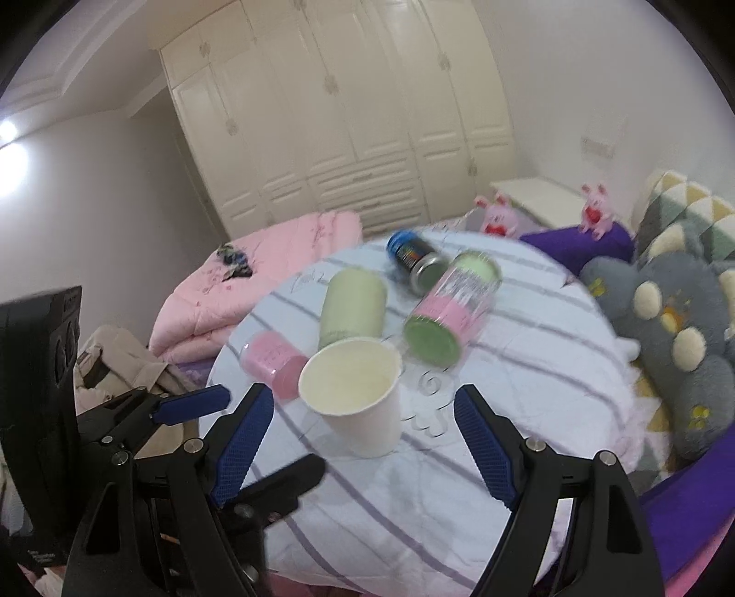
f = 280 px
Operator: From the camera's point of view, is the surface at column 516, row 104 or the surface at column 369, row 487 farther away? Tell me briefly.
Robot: The surface at column 516, row 104 is deeper.
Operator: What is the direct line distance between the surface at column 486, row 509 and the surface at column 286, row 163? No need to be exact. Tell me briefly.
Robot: roughly 215 cm
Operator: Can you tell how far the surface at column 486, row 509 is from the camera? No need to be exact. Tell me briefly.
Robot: Close to 15 cm.
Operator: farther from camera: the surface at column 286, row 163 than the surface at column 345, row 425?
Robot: Yes.
